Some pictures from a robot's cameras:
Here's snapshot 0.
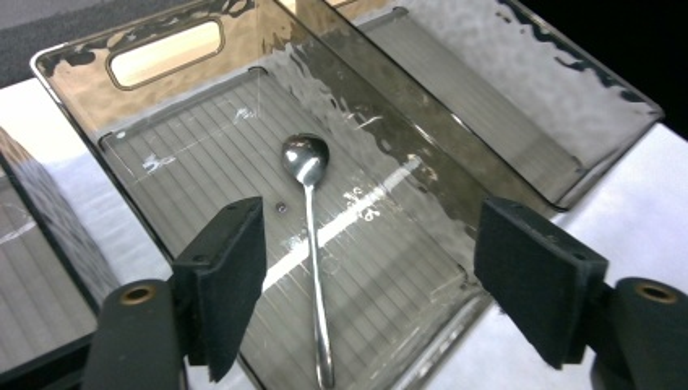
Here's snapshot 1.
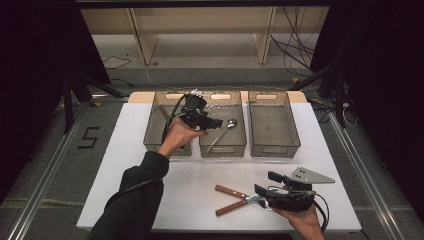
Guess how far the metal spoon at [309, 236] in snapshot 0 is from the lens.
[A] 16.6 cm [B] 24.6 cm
B
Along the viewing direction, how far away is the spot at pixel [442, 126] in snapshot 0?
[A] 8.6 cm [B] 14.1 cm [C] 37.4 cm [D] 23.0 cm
D
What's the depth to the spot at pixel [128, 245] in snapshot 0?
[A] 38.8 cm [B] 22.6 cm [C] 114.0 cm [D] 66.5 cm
B
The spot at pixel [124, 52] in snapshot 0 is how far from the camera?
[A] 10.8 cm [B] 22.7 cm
B
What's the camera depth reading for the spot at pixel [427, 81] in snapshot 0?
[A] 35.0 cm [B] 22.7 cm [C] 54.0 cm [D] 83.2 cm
A
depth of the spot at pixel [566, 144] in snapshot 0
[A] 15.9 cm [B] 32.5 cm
B
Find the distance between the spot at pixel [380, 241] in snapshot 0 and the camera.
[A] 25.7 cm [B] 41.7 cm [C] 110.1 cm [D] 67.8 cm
A
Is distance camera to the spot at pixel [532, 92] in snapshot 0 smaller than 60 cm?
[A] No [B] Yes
B
